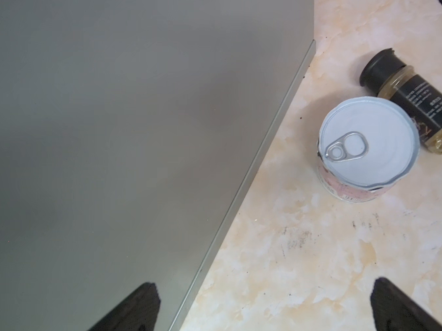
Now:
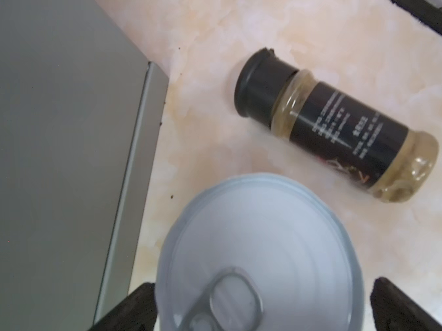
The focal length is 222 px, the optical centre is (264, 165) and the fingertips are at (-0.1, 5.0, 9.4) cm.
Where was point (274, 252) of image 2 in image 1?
[378, 131]
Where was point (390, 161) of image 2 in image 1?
out of view
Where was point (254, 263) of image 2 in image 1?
[366, 132]
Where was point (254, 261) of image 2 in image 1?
[367, 131]
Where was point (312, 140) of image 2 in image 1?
[404, 103]
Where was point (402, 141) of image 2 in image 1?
out of view
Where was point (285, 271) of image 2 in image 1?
[382, 138]
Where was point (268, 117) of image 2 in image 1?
[378, 87]
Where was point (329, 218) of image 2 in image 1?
[407, 124]
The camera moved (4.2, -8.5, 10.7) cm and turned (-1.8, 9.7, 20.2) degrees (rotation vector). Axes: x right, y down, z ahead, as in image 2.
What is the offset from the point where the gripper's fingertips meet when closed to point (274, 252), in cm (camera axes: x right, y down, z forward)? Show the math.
In image 1: (378, 131)
Lens distortion: small
Without the rotation = (378, 131) rotated by (1.8, -9.7, -20.2) degrees = (317, 97)
Disparity in y = 97 − 252 = -155 px
Pixels from centre = 97 − 165 = -68 px
Depth = (focal length × move down − pixels from centre × move ahead) ÷ disparity = (222 × (-8.5) − (-68) × 10.7) ÷ (-155) = (-1887 − (-727.6)) ÷ (-155) = -1159.4 ÷ (-155) = 7.5 cm
Right of the camera = (x − centre x) × depth ÷ focal length = (274 − 264) × 7.5 ÷ 222 = 0.3 cm
Down from the camera = (y − centre y) × depth ÷ focal length = (252 − 165) × 7.5 ÷ 222 = 2.9 cm
From the fingertips = (right, down, depth) − fingertips = (0.3, 2.9, 7.5) − (-0.1, 5.0, 9.4) = (0.4, -2.1, -1.9) cm
Between the fingers? no
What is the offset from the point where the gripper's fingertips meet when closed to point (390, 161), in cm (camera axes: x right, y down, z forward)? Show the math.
In image 1: out of view, so can't triangulate
Depth ≈ 10.4 cm
Right of the camera = (x − centre x) × depth ÷ focal length = (390 − 264) × 10.4 ÷ 222 = 5.9 cm
Down from the camera = (y − centre y) × depth ÷ focal length = (161 − 165) × 10.4 ÷ 222 = -0.2 cm
From the fingertips = (right, down, depth) − fingertips = (5.9, -0.2, 10.4) − (-0.1, 5.0, 9.4) = (6.0, -5.2, 1.0) cm
Between the fingers? no
